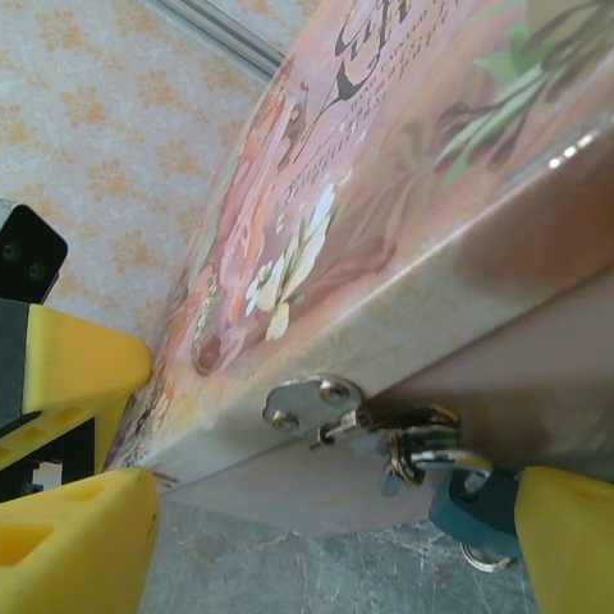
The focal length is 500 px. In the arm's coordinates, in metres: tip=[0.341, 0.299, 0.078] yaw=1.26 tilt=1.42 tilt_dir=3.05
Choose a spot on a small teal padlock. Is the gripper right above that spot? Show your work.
Small teal padlock: at (475, 502)
Going straight down, the gripper lands at: (462, 534)
Offset right in the image: about 0.006 m
Offset up in the image: about 0.004 m
Image right, in the arm's axes = (cos(yaw), sin(yaw)) = (cos(1.26), sin(1.26)) = (0.306, 0.952)
Image up, in the arm's axes = (-sin(yaw), cos(yaw)) = (-0.952, 0.306)
Move = offset right * image right + offset up * image up = 0.006 * (0.306, 0.952) + 0.004 * (-0.952, 0.306) = (-0.002, 0.007) m
Goal = tip + move = (0.341, 0.299) + (-0.002, 0.007) = (0.339, 0.306) m
Distance to move = sqrt((-0.002)^2 + 0.007^2) = 0.007 m
Lined up (within 0.02 m)? 0.007 < 0.02, so yes
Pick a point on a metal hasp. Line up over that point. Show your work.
Metal hasp: at (311, 403)
Going straight down, the gripper lands at: (462, 534)
Offset right in the image: about 0.013 m, ignoring height (the point only appears left of the landing spot because of the viewpoint)
Offset up in the image: about 0.004 m
Image right, in the arm's axes = (cos(yaw), sin(yaw)) = (cos(1.26), sin(1.26)) = (0.306, 0.952)
Image up, in the arm's axes = (-sin(yaw), cos(yaw)) = (-0.952, 0.306)
Move = offset right * image right + offset up * image up = 0.013 * (0.306, 0.952) + 0.004 * (-0.952, 0.306) = (0.000, 0.014) m
Goal = tip + move = (0.341, 0.299) + (0.000, 0.014) = (0.341, 0.313) m
Distance to move = sqrt(0.000^2 + 0.014^2) = 0.014 m
Lined up already (within 0.02 m)? 0.014 < 0.02, so yes
